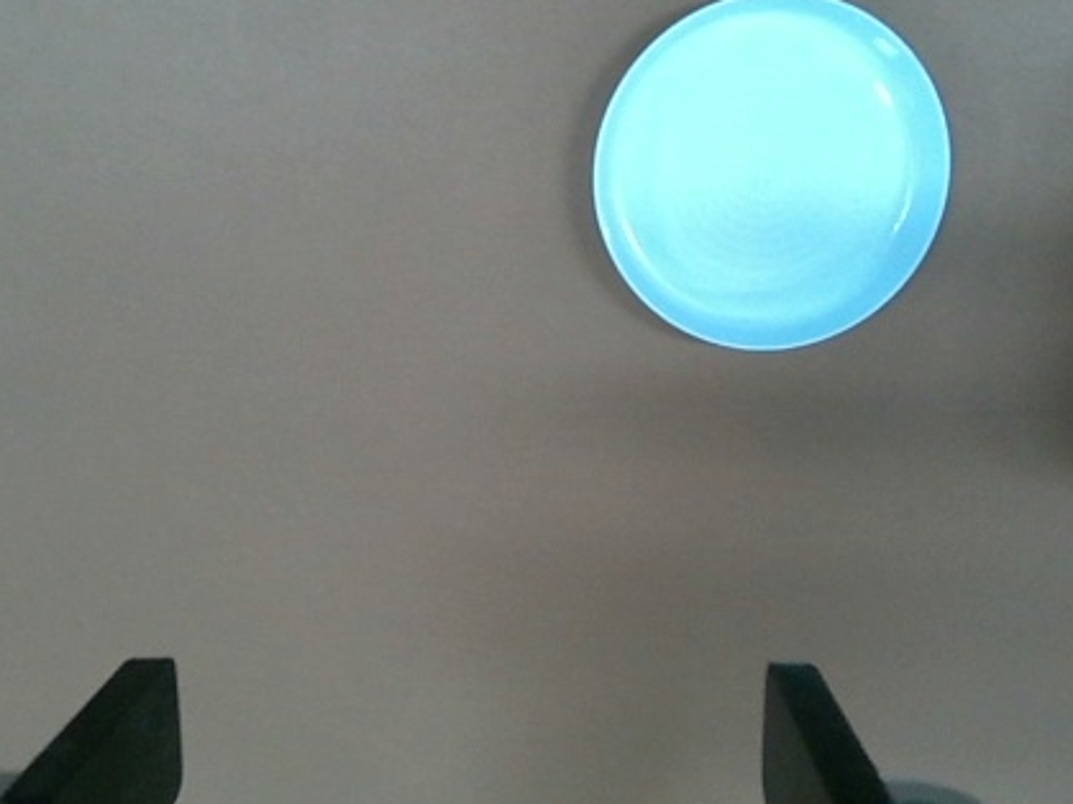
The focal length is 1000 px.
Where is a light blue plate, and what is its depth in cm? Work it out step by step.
Pixel: (772, 160)
Edges: (595, 170), (948, 170)
Span in the image = 948 - 595 = 353 px
True span ≈ 18.6 cm
Depth = focal length * true span / span in the image = 1000 * 18.6 / 353 = 52.7 cm
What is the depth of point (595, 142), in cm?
53.3
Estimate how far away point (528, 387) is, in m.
0.563
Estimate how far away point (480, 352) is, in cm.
55.8
